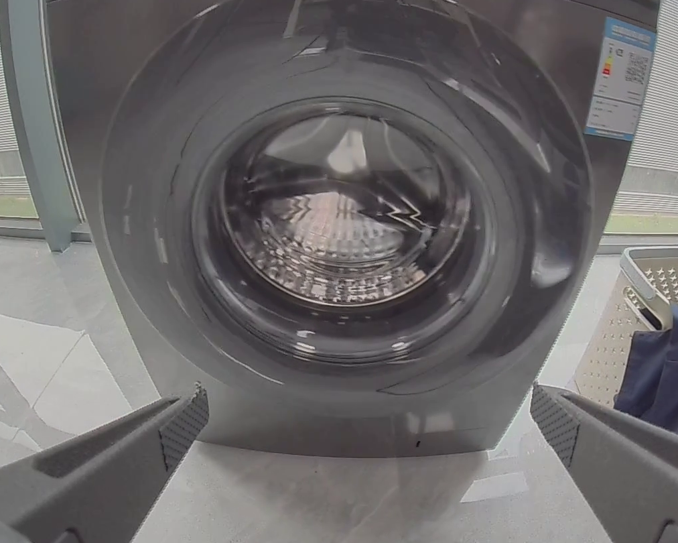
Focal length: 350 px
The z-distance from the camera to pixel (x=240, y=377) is 0.438 m.
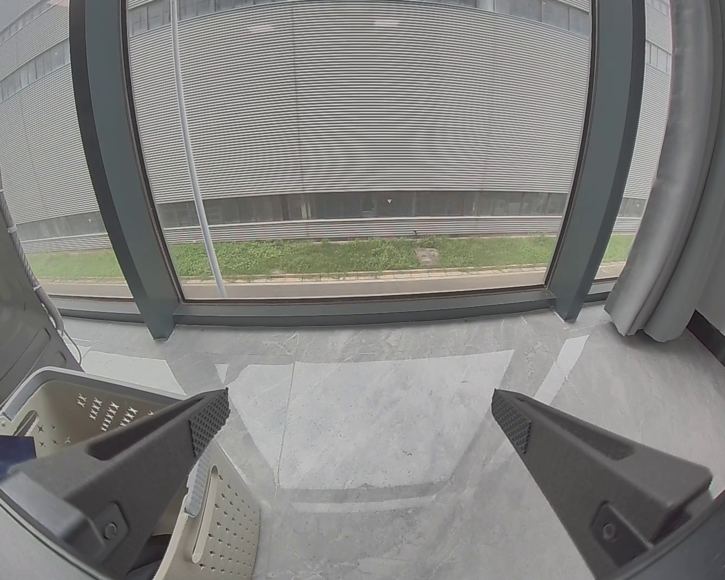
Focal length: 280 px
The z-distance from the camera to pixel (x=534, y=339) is 0.878 m.
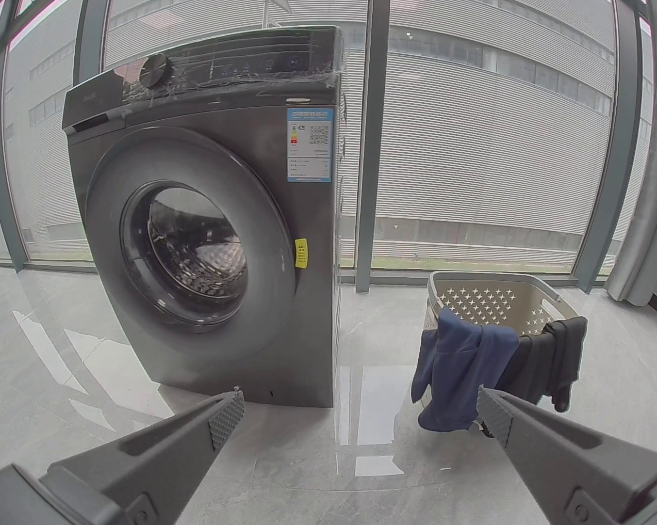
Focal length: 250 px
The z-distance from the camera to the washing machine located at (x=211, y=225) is 0.464 m.
